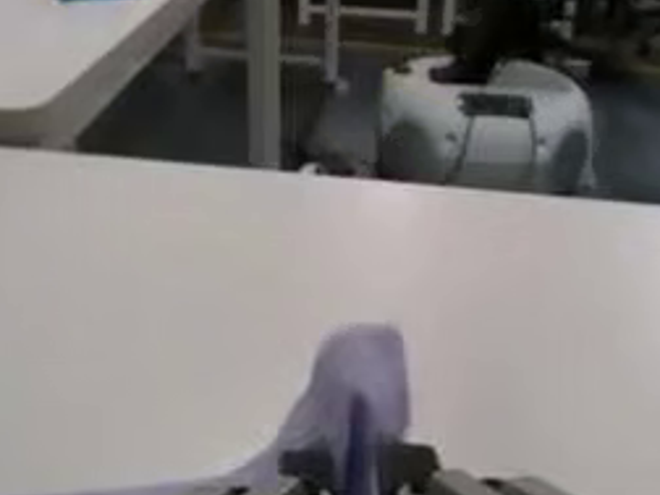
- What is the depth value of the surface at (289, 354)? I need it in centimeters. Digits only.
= 39.6
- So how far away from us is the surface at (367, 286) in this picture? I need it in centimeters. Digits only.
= 44.8
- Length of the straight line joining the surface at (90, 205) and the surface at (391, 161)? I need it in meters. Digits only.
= 1.825
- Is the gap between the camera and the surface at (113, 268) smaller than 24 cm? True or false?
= False
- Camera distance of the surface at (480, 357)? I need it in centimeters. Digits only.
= 39.7
